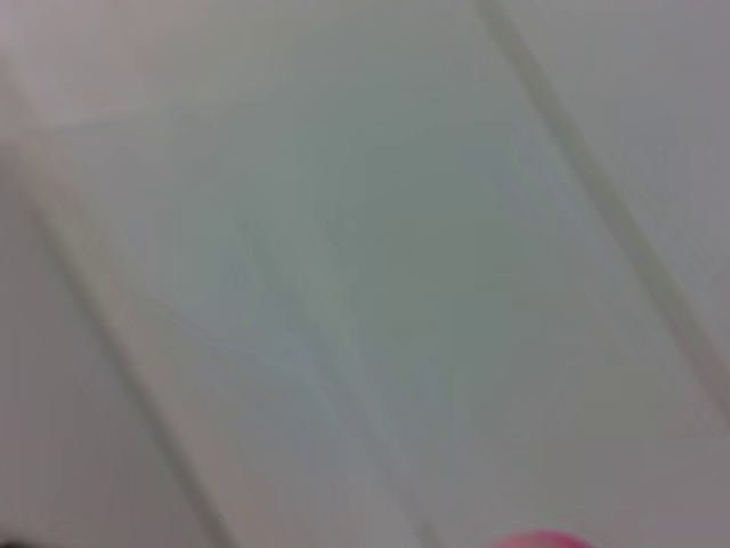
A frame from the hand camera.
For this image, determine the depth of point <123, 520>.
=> It's 1.176 metres away.
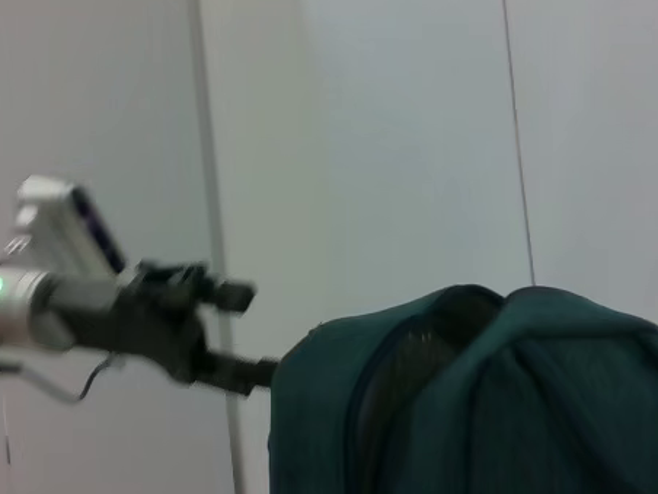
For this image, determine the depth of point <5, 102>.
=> It's 1.308 metres away.
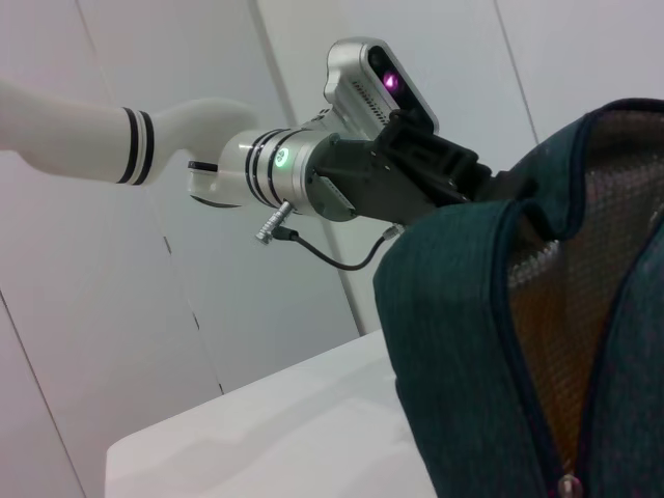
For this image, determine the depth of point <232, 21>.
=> It's 1.326 metres away.
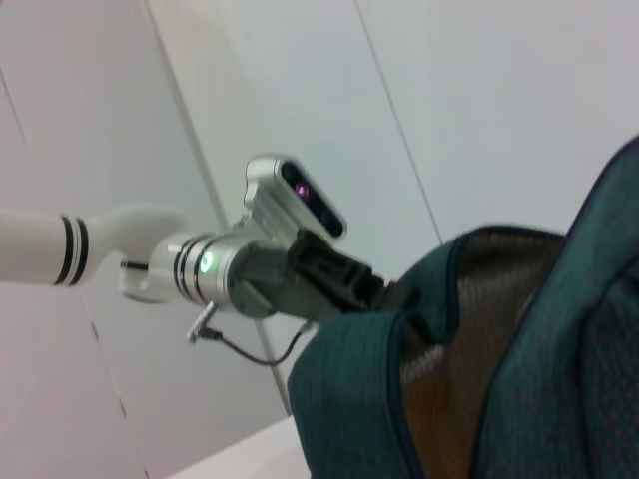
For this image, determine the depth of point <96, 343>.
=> It's 1.281 metres away.
